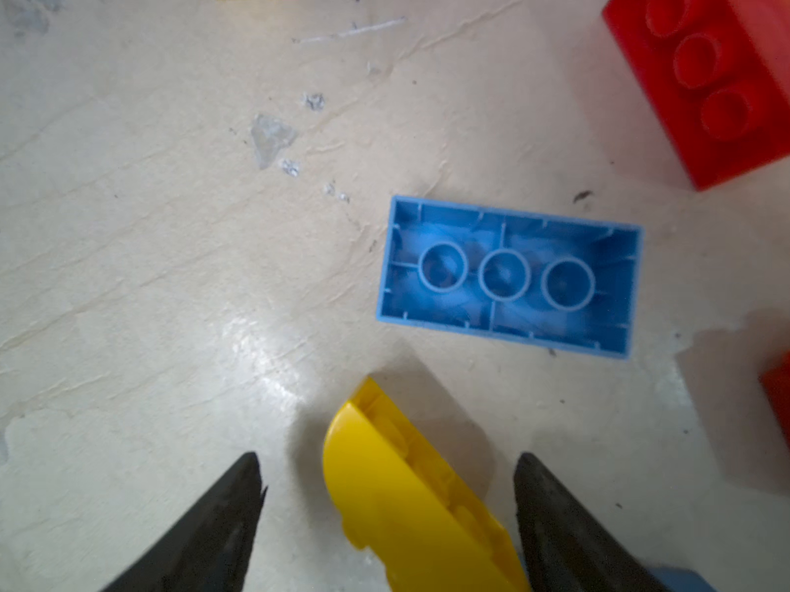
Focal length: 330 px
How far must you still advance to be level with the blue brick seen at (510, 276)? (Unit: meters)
Around 0.025 meters to go.
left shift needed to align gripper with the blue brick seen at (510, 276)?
nope
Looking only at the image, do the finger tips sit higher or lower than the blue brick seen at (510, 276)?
In the image, the finger tips appear lower than the blue brick seen at (510, 276).
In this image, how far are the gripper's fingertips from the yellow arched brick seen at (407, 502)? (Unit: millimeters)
approx 15 millimeters
